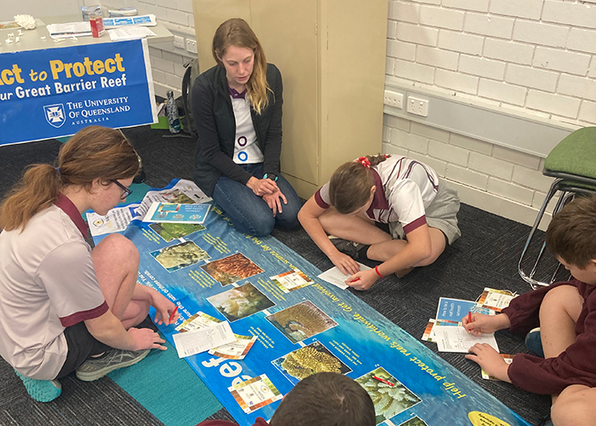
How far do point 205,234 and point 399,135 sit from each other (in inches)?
52.2

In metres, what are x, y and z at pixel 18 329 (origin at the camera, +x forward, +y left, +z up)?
(1.68, 0.86, -0.36)

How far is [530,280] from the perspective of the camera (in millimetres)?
2424

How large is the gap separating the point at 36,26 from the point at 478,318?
335cm

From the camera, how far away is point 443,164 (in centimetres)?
318

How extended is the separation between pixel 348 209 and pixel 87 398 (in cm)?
118

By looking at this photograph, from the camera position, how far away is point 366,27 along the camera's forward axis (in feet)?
9.55

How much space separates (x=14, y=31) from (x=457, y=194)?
2965 mm

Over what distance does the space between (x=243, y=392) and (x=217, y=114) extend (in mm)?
1518

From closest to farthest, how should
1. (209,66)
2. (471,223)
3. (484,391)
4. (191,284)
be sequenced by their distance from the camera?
1. (484,391)
2. (191,284)
3. (471,223)
4. (209,66)

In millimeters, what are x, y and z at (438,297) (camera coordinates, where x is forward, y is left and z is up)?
(2355, -606, -367)

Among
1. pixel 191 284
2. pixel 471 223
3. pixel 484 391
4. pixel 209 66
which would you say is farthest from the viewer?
pixel 209 66

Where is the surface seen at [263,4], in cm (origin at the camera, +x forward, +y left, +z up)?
(297, 19, 114)

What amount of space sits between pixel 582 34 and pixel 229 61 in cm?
161

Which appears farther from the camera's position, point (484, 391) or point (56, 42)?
point (56, 42)

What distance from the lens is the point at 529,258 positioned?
2613 mm

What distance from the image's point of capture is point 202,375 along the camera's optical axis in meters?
1.94

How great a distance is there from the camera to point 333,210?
2689mm

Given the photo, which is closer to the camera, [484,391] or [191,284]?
[484,391]

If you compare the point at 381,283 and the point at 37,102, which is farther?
the point at 37,102

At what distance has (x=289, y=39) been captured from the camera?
2902 millimetres

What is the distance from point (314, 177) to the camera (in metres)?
3.14

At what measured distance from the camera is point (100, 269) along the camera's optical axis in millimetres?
1827
